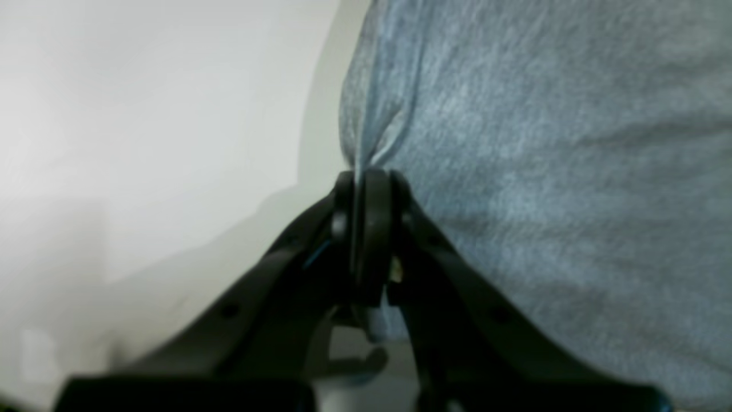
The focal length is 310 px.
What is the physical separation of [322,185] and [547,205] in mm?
99

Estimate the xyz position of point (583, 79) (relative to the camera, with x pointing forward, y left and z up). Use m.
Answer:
(0.142, -0.097, 0.060)

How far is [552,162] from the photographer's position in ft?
0.449

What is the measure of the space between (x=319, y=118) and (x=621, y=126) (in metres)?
0.137

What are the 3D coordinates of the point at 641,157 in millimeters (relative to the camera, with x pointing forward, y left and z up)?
(146, -128, 25)

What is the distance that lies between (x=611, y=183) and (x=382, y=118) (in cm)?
11.2

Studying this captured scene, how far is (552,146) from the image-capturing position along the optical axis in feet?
0.447

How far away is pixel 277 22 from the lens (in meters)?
0.122

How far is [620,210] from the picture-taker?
5.70 inches

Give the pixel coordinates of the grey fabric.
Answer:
(366, 142)

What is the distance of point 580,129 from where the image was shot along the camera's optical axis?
5.46 inches

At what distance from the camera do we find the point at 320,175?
0.439 ft

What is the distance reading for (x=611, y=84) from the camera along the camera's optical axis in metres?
0.144

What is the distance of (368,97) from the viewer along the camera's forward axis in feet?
0.382

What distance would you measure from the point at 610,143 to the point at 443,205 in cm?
8.6
